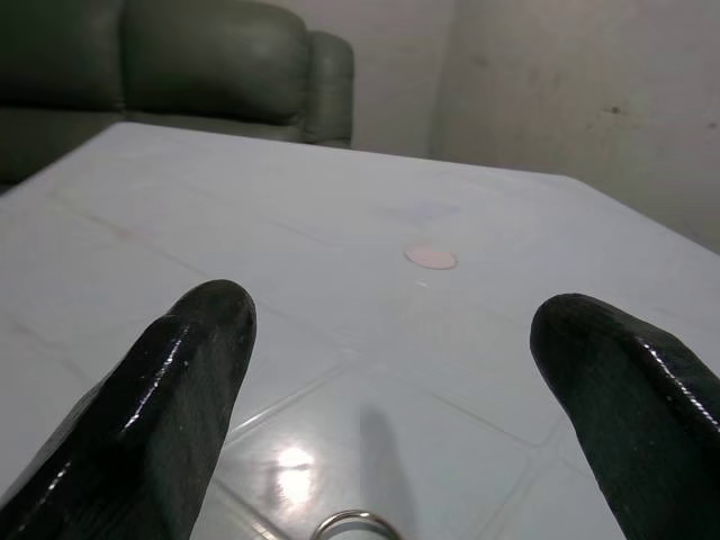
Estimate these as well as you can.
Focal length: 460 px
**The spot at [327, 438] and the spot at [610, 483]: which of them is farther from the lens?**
The spot at [327, 438] sits farther back.

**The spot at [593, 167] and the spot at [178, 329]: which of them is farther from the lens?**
The spot at [593, 167] sits farther back.

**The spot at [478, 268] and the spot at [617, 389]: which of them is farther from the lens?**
The spot at [478, 268] sits farther back.

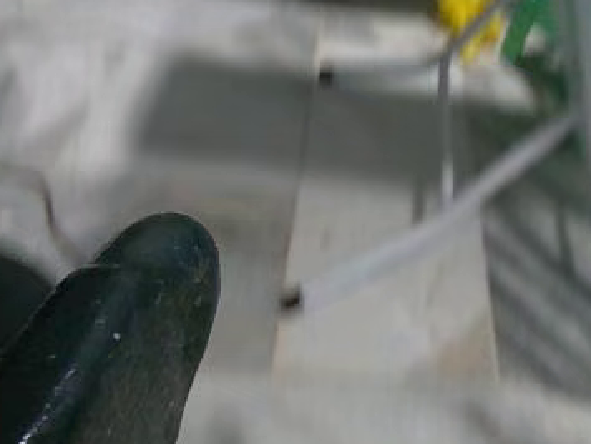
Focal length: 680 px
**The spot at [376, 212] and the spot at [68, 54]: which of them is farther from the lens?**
The spot at [68, 54] sits farther back.

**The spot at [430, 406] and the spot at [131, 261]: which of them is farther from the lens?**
The spot at [430, 406] sits farther back.

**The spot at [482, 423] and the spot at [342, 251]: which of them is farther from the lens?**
The spot at [342, 251] sits farther back.

